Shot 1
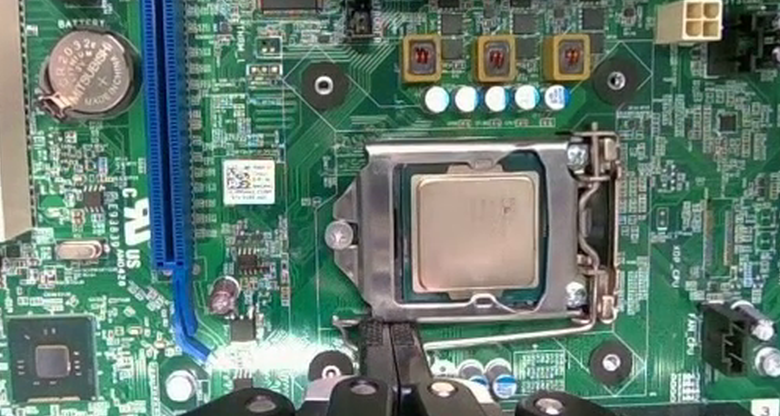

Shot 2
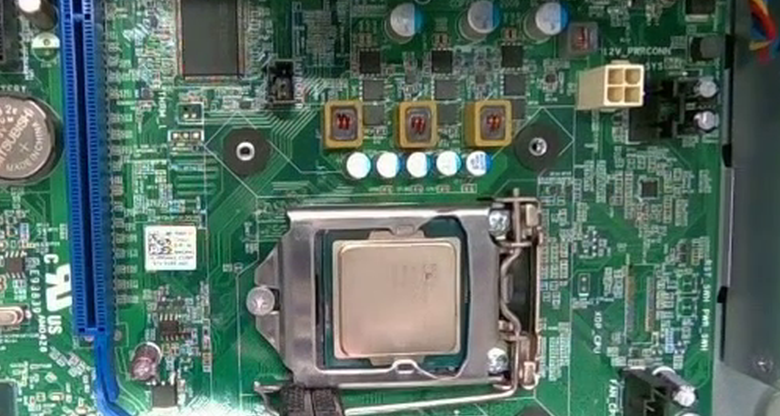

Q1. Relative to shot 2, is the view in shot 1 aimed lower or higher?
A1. Lower

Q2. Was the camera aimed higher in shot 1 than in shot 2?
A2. No

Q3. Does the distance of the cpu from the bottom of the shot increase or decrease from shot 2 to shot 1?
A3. Increase

